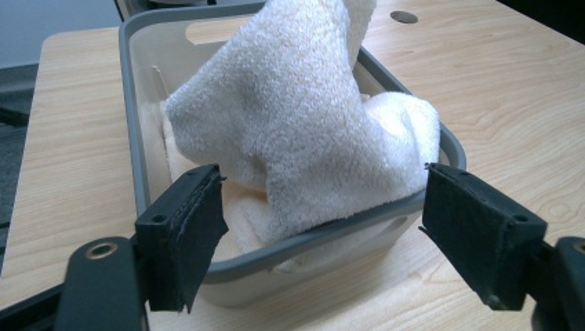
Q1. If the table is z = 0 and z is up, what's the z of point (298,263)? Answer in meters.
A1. 0.065 metres

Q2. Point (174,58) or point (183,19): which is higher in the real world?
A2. Point (183,19)

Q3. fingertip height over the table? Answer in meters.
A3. 0.130 metres

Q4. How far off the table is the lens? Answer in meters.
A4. 0.221 metres

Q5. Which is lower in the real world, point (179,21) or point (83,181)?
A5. Point (83,181)

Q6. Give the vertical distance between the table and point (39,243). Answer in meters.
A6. 0.000 metres

